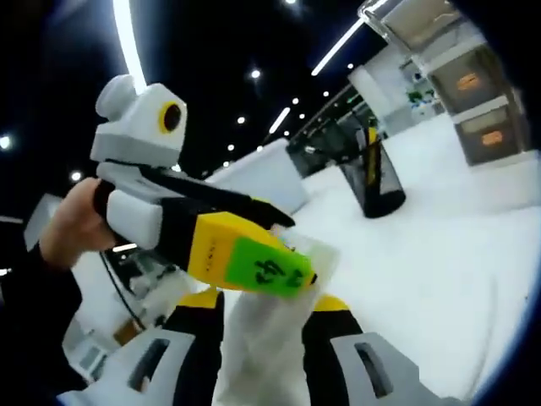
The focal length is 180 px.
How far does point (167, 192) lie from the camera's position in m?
0.078

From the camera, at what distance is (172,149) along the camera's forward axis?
130 mm

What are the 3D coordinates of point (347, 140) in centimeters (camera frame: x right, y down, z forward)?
(234.7, -196.5, 450.5)

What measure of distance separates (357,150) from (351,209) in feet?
0.492

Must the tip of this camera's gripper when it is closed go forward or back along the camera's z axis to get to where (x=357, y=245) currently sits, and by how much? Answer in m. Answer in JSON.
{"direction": "forward", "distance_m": 0.072}

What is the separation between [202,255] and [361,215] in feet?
0.910

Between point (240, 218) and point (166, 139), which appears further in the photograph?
point (166, 139)

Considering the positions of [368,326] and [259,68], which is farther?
[259,68]

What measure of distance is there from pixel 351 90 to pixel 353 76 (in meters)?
0.466

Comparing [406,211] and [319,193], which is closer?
[406,211]

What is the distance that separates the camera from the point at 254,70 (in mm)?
2490

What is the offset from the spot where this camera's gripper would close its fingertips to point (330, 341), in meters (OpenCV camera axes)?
(0.015, -0.003, -0.074)

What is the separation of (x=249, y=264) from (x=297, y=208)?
58.3 centimetres

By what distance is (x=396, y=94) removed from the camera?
10.132 ft

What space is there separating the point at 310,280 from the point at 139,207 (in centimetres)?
7.6

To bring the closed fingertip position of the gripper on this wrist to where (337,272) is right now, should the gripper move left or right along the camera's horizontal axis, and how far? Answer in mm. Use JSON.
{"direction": "right", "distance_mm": 69}

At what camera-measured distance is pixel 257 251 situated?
0.062 m

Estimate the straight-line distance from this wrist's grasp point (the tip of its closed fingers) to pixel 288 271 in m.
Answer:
0.073

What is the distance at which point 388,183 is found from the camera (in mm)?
201

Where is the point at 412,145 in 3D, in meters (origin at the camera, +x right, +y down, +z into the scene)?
(0.454, -0.195, 0.386)

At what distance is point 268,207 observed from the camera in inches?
6.39

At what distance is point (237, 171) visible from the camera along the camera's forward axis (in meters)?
0.544

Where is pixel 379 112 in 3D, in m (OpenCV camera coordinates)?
(3.207, -2.738, 3.753)

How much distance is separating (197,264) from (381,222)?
23.3cm

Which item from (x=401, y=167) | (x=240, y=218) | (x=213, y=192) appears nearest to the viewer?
(x=240, y=218)

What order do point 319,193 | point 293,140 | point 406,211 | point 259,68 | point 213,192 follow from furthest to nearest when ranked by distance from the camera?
point 293,140, point 259,68, point 319,193, point 406,211, point 213,192

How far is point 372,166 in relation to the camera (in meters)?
0.202
